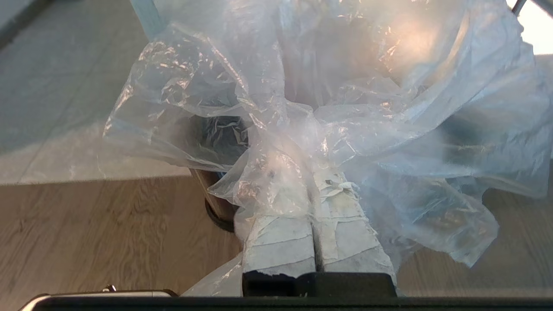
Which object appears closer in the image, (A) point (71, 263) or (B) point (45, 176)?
(A) point (71, 263)

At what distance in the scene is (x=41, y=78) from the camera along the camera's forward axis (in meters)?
1.326

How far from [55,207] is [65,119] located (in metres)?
0.428

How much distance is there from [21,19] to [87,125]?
1.145 meters

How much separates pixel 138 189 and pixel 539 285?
1142 mm

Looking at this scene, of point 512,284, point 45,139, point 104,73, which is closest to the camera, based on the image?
point 512,284

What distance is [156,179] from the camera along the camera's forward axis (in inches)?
36.37

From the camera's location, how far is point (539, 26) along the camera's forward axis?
1336mm

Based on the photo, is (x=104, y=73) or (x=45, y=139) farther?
(x=104, y=73)

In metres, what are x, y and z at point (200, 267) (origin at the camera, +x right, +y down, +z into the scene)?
(-0.205, 0.295, 0.746)

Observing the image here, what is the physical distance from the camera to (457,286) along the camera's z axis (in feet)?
2.223

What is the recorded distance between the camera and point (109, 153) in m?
0.982

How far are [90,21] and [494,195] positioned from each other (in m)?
2.146

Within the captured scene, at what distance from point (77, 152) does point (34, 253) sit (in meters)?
0.374

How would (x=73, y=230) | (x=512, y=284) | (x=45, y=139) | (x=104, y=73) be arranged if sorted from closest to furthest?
(x=512, y=284), (x=73, y=230), (x=45, y=139), (x=104, y=73)

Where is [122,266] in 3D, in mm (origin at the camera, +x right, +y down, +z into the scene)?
(-425, 300, 762)

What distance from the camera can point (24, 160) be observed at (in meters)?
1.016

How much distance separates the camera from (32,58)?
56.47 inches

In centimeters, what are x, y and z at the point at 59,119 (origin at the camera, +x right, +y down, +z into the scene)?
(-89.5, -15.6, 114.1)

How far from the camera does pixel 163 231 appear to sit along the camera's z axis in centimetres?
81.3

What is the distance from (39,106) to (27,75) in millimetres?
295

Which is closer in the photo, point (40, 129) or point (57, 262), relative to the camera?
point (57, 262)

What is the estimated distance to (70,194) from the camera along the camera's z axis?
91.5cm
